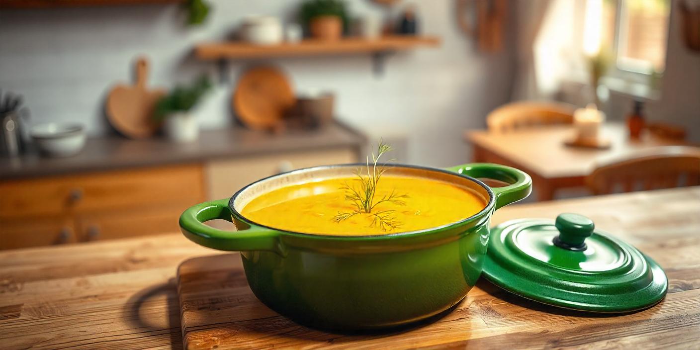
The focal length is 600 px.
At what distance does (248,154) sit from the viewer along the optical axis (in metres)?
2.53

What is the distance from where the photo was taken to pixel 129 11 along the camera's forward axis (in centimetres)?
280

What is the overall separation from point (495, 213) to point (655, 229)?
0.25m

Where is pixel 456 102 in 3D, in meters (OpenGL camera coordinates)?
(0.60, 0.41, -3.41)

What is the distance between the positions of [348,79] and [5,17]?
1617mm

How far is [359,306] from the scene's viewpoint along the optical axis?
0.60 m

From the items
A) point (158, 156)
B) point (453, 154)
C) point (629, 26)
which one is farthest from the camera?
point (453, 154)

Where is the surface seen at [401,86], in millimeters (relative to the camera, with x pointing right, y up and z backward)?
(284, 486, -3285)

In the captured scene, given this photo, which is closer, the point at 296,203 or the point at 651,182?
the point at 296,203

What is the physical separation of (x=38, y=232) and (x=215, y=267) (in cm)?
188

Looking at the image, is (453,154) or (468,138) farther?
(453,154)

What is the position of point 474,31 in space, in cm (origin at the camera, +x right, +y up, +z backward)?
(69, 79, -332)

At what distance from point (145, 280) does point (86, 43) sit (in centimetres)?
228

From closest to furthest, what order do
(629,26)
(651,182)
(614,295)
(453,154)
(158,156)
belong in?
(614,295) < (651,182) < (158,156) < (629,26) < (453,154)

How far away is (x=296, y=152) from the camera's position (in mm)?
2576

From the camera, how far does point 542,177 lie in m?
2.00

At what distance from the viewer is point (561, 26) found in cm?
327

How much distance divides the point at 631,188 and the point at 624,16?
152cm

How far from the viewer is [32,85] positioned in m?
2.76

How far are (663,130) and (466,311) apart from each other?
2.05 metres

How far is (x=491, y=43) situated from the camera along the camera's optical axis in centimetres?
332

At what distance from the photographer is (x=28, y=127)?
9.12ft

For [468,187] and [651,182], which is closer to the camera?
[468,187]
